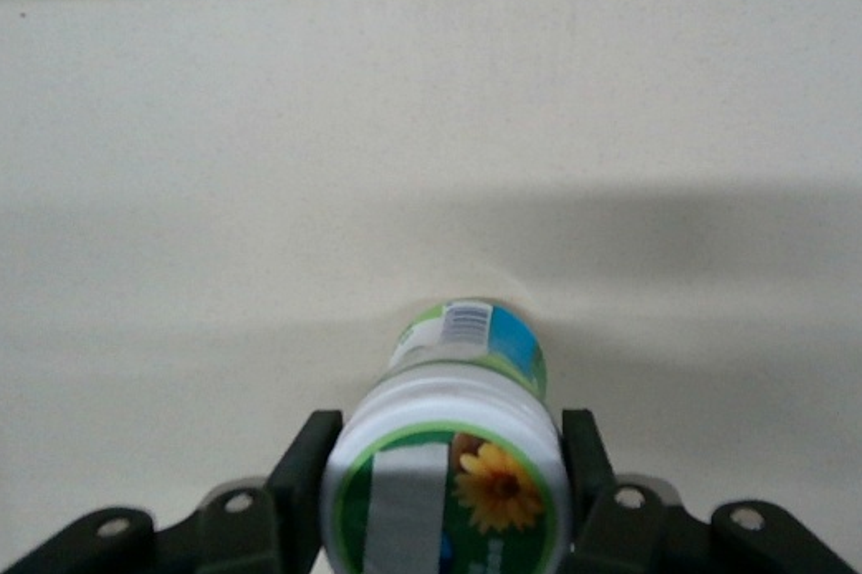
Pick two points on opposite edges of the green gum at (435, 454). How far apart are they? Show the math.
Actual span: about 4.7 cm
Opposite edges: (330, 454), (561, 454)
Apparent span = 561 - 330 = 231 px
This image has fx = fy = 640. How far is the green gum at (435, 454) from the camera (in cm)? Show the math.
Distance = focal length * actual span / apparent span = 640 * 4.7 / 231 = 13.0 cm
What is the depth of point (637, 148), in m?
0.206
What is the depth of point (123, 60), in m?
0.209
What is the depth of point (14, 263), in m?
0.223
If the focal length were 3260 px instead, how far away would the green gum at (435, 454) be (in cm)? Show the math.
Distance = focal length * actual span / apparent span = 3260 * 4.7 / 231 = 66.3 cm
